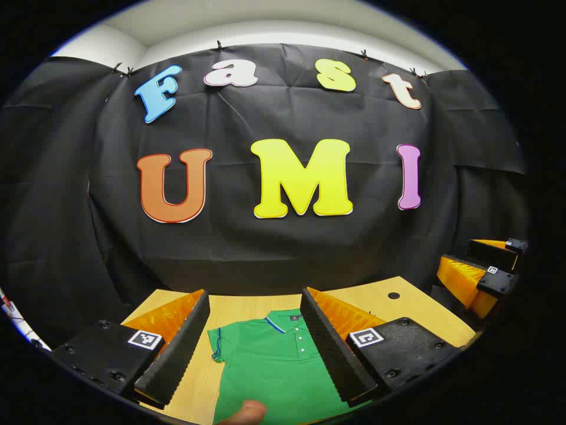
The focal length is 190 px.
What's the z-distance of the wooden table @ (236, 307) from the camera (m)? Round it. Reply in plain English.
The distance from the camera to the wooden table @ (236, 307) is 0.54 m.
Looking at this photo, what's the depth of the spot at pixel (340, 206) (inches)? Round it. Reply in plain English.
The distance between the lens and the spot at pixel (340, 206) is 24 in.
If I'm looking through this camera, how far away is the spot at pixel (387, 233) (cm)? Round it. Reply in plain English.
Seen from the camera, the spot at pixel (387, 233) lies at a depth of 64 cm.
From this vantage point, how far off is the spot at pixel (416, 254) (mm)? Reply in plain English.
The distance from the camera to the spot at pixel (416, 254) is 632 mm.
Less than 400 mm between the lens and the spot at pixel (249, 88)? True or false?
false
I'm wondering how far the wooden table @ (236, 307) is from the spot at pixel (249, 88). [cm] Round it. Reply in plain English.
A string stretched from the spot at pixel (249, 88) to the wooden table @ (236, 307) would measure 90 cm.
